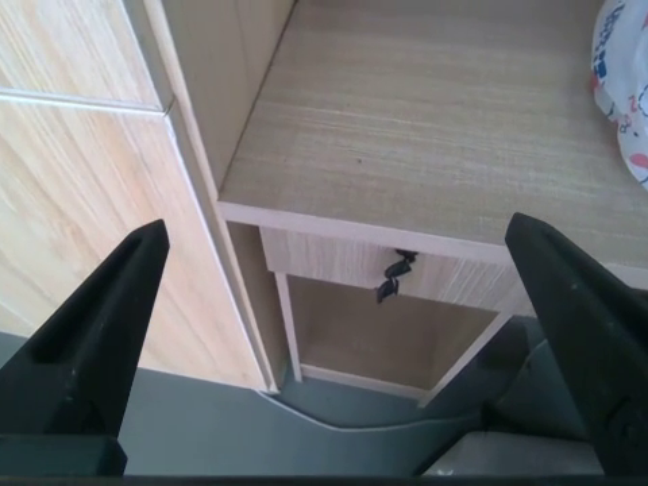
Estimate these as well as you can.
nearer to lens (the spot at (27, 108) / the spot at (297, 305))	The spot at (27, 108)
closer to camera (the spot at (61, 407) vs the spot at (417, 455))	The spot at (61, 407)
the spot at (242, 168) vs the spot at (361, 343) farther	The spot at (361, 343)
the spot at (297, 305) to the spot at (27, 108) straight line	0.47 metres
